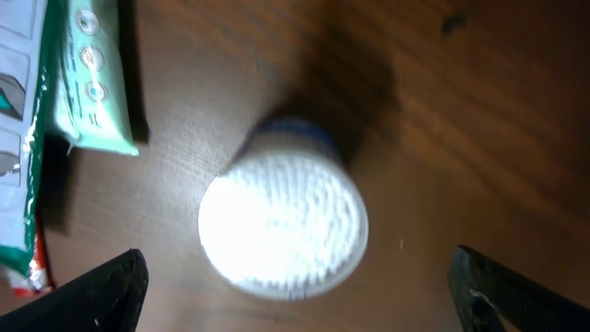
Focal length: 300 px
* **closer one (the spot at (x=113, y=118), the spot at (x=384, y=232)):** the spot at (x=113, y=118)
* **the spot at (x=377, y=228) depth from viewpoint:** 0.234 m
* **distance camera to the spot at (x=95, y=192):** 0.229 m
